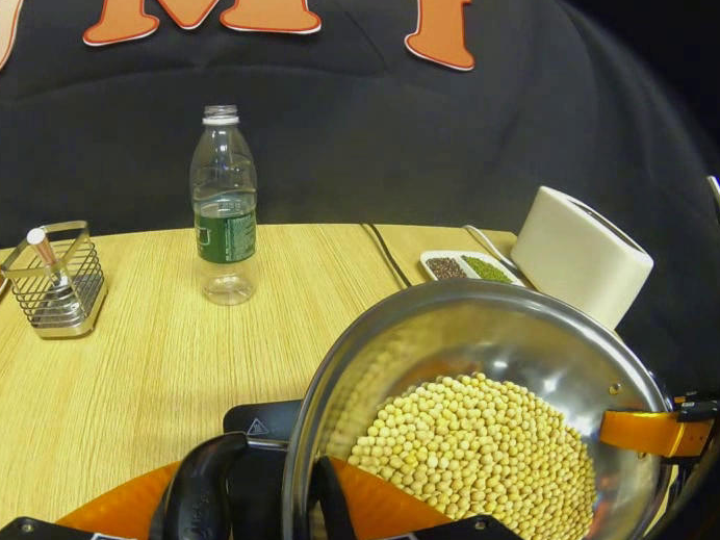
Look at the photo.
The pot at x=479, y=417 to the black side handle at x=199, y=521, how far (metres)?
0.176
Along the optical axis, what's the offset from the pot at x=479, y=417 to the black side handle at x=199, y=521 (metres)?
-0.123
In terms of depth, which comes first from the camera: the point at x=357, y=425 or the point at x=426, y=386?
point at x=357, y=425
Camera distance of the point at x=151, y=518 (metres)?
0.056
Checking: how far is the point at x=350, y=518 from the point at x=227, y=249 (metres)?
0.265
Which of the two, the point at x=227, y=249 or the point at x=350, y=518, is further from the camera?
point at x=227, y=249
